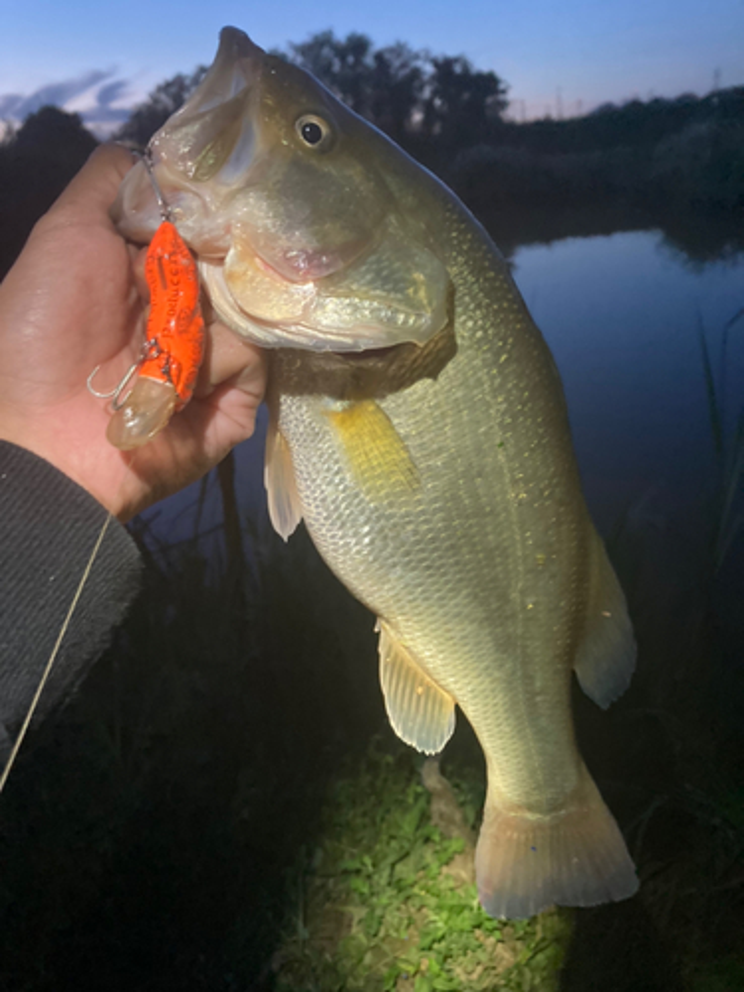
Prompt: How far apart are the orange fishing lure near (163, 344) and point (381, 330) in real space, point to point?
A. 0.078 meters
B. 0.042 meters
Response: A. 0.078 meters

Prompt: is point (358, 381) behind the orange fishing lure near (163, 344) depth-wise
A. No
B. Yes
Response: B. Yes

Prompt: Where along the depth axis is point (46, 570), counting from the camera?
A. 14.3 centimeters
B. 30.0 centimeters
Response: B. 30.0 centimeters

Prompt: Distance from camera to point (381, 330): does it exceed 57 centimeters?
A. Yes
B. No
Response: B. No

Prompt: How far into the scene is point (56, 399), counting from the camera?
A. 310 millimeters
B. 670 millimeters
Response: A. 310 millimeters

